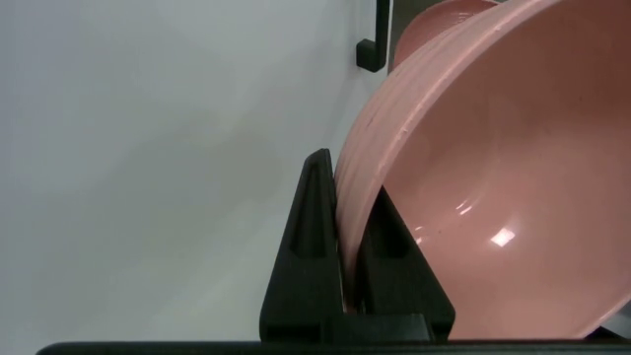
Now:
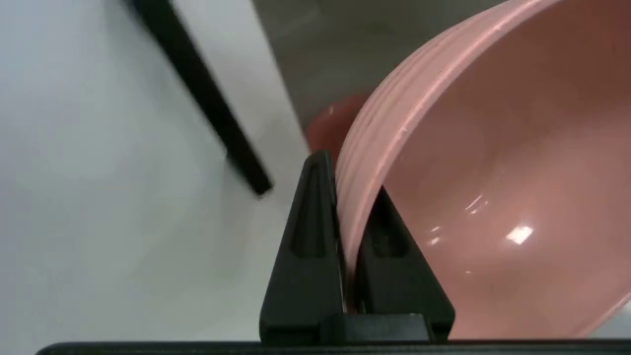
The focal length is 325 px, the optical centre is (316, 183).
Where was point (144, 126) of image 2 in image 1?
[352, 17]
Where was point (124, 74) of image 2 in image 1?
out of view
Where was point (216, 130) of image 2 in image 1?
[379, 28]
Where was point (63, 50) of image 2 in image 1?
out of view
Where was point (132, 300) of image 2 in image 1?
[307, 135]
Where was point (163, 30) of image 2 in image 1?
out of view
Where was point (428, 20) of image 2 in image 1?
out of view
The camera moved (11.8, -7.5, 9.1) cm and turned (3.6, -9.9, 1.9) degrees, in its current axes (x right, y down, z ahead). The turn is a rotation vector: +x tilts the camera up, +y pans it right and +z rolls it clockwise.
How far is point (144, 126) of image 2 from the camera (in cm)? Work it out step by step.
Match in image 1: (352, 17)
Lens distortion: small
Corrected for the turn = (352, 17) rotated by (-3.6, 9.9, -1.9) degrees = (403, 35)
Disparity in x = 403 - 144 = 259 px
Pixels from centre = 403 - 316 = 87 px
Depth = (focal length * move right - pixels from centre * move ahead) / disparity = (325 * 11.8 - 87 * 9.1) / 259 = (3835 - 791.7) / 259 = 3043.3 / 259 = 11.8 cm
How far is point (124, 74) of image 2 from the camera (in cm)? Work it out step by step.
Match in image 1: out of view, so can't triangulate
Depth: about 10.5 cm
